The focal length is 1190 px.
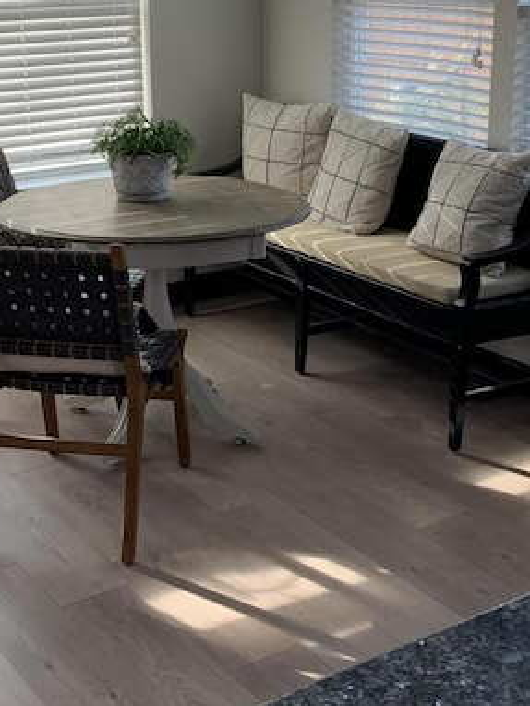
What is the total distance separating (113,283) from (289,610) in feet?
3.05

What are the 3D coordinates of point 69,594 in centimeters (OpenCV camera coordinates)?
(-51, 62, 311)

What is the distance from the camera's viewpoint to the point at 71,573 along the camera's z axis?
10.5 ft

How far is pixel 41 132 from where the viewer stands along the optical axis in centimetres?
492

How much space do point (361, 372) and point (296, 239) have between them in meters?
0.58

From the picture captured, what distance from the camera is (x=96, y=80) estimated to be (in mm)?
5028

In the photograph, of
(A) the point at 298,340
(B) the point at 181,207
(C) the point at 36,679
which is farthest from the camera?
(A) the point at 298,340

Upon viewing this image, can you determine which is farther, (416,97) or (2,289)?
(416,97)

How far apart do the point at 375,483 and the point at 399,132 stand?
4.84ft

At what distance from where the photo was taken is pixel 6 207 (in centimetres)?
381

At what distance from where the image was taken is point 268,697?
105 inches

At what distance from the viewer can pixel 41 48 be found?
483cm

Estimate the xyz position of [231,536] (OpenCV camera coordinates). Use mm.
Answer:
(-96, 516, 3412)

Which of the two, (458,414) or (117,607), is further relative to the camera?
(458,414)

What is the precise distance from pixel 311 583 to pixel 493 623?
1.94 metres

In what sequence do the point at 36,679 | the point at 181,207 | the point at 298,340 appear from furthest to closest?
1. the point at 298,340
2. the point at 181,207
3. the point at 36,679

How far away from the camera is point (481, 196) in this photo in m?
4.04

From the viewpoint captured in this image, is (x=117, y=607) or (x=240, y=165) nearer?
(x=117, y=607)

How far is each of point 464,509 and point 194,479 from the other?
83 cm

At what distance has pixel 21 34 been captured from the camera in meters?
4.76

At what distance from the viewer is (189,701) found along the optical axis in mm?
2684

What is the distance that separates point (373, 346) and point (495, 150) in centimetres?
103

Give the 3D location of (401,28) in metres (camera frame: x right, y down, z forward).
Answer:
(0.55, -1.30, 4.72)
